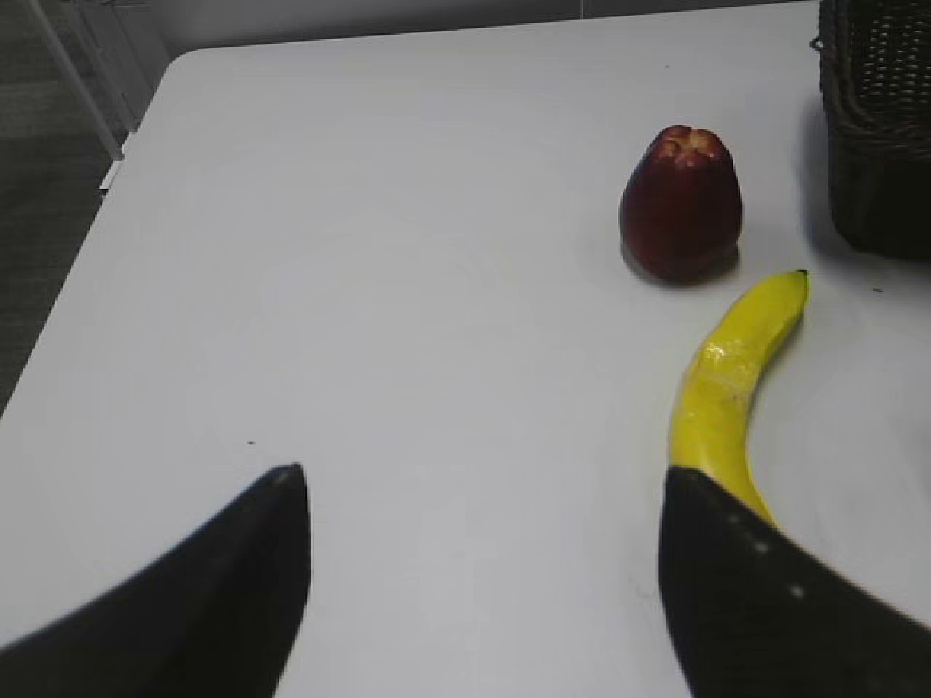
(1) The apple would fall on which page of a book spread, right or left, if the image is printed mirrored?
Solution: Left
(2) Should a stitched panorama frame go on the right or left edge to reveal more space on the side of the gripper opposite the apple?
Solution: Left
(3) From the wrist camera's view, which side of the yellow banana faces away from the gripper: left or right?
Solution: Right
